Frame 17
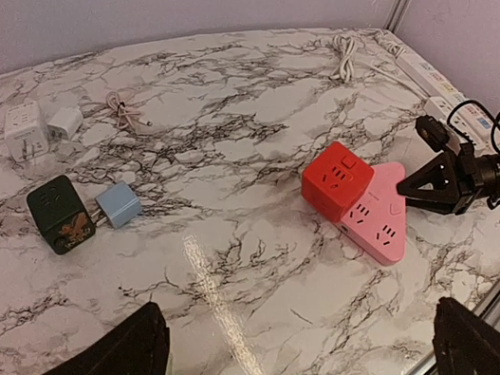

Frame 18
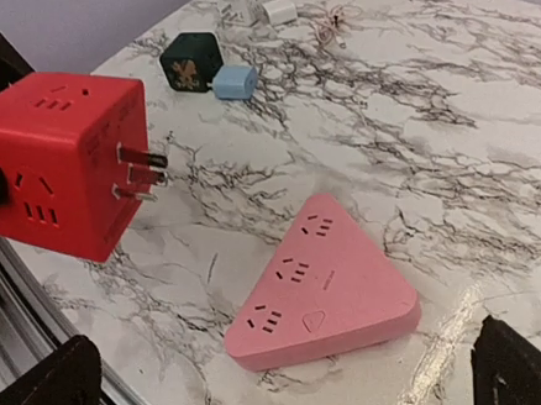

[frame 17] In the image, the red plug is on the right.
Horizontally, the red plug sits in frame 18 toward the left.
